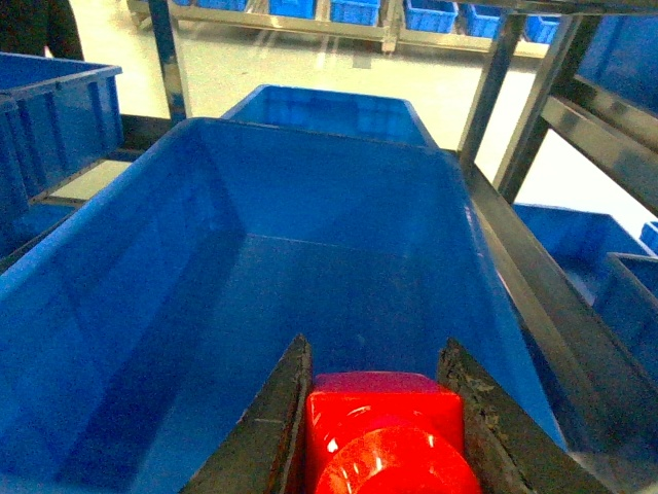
<question>Need the farther of the red block at x=386, y=437 and the blue crate at x=258, y=310 from the camera.</question>
<answer>blue crate</answer>
<question>Roughly how far is the red block at x=386, y=437 from the blue crate at x=258, y=310 in the actual scene? [millimetres] Number only.</question>
<answer>436</answer>
<question>How far do you reckon the point at x=94, y=366 is from the point at x=55, y=317? [millimetres] Number only.</question>
<answer>68</answer>
<question>Who's farther from the camera here, the point at x=171, y=196 or the point at x=94, y=366?</question>
<answer>point at x=171, y=196</answer>
<question>Please verify whether the lens is less than 920mm from the point at x=381, y=312. True or false?</question>
<answer>true</answer>
